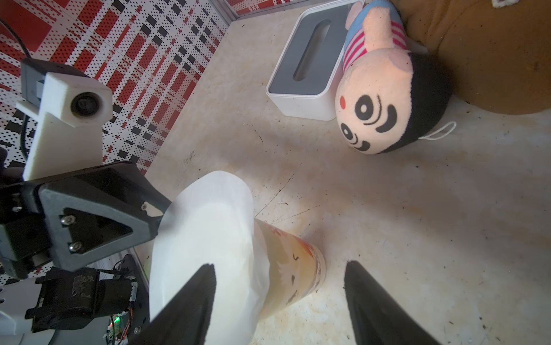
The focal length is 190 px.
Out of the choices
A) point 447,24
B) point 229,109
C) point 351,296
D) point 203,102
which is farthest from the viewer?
point 203,102

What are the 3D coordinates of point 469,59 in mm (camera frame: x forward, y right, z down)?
(184, 184, -99)

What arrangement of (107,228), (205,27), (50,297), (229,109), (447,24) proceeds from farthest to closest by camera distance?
1. (205,27)
2. (229,109)
3. (50,297)
4. (447,24)
5. (107,228)

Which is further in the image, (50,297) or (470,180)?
(50,297)

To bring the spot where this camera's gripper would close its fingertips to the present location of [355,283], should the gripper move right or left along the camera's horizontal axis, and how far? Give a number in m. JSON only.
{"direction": "right", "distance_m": 0.033}

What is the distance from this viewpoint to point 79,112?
0.15 meters

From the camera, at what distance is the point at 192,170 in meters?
0.49

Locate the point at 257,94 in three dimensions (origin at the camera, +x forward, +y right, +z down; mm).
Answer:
(458, -48, -167)

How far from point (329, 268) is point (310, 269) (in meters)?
0.07

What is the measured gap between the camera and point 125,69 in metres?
0.55

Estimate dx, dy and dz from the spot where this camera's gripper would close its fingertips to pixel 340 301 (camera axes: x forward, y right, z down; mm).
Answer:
(136, 75, 97)

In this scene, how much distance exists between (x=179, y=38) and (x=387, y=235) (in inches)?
30.03

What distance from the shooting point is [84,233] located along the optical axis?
15.7 centimetres

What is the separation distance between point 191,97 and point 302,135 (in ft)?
1.54

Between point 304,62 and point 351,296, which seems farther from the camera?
point 304,62

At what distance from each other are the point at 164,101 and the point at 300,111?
1.760 feet

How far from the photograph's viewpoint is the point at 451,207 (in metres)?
0.21

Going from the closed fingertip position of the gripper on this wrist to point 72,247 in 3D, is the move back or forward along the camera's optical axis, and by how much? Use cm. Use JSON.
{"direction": "forward", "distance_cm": 5.7}

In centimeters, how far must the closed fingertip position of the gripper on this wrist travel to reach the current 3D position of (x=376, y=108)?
17.4

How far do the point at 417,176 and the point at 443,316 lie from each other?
134mm

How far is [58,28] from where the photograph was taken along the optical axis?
0.45 metres

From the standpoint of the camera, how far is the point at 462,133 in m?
0.23

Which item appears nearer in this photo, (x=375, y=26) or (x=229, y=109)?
(x=375, y=26)

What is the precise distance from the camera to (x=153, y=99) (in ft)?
2.04

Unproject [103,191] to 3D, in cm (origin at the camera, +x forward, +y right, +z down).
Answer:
(15.5, -14.0, 1.7)

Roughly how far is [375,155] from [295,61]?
202 mm

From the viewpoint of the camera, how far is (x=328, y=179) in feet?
0.96
